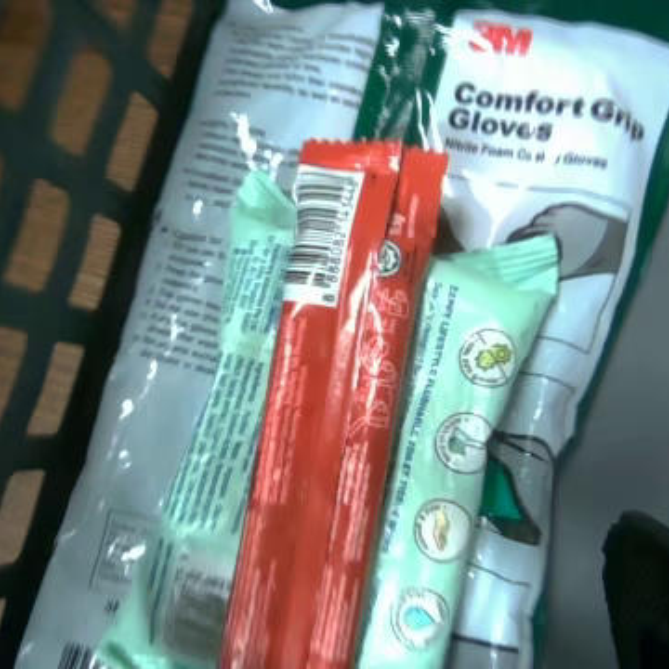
In a straight line, how far is the black-and-white barcode label at pixel (326, 192) from the fingertips, in inches? No need to be exact.
3
